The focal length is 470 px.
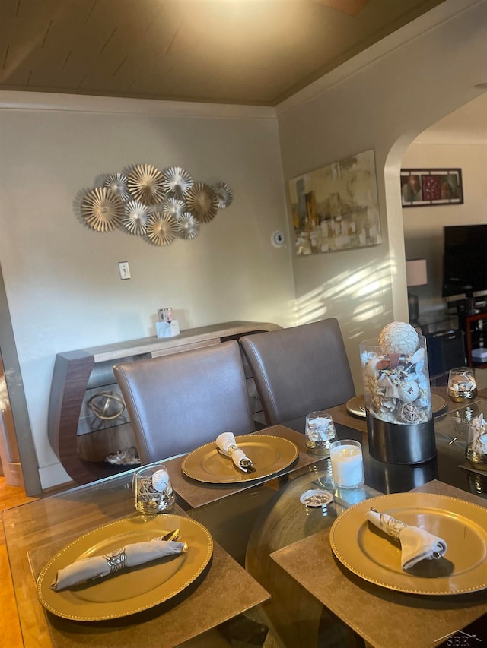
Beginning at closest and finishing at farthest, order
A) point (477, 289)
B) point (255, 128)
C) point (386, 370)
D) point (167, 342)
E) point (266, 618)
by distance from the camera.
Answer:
point (266, 618) → point (386, 370) → point (167, 342) → point (255, 128) → point (477, 289)

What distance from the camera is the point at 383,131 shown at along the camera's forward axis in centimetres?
267

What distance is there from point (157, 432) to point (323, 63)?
2412 millimetres

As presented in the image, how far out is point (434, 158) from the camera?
4.57 meters

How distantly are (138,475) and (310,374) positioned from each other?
3.02 ft

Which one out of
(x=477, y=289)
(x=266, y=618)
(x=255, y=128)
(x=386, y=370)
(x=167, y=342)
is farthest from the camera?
(x=477, y=289)

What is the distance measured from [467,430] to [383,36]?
220cm

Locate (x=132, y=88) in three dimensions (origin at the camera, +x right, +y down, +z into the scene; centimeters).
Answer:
(-67, -141, 284)

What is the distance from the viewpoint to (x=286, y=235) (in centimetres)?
363

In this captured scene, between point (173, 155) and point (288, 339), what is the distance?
1897 mm

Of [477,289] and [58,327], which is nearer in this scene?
[58,327]

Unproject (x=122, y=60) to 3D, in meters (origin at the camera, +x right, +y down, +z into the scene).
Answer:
(-0.62, -1.36, 2.44)

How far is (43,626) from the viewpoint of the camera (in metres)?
0.71

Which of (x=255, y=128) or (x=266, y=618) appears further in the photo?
(x=255, y=128)

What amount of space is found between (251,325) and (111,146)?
141cm

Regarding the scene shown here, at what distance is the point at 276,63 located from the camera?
8.89 feet

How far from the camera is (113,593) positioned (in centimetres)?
74

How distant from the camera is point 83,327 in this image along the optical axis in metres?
2.89

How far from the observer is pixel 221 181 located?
3.33 m

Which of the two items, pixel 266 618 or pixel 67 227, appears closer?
pixel 266 618

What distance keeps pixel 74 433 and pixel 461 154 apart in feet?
14.5

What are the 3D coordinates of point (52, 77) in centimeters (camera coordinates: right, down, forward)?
(-102, -133, 254)

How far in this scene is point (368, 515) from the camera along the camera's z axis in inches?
33.1
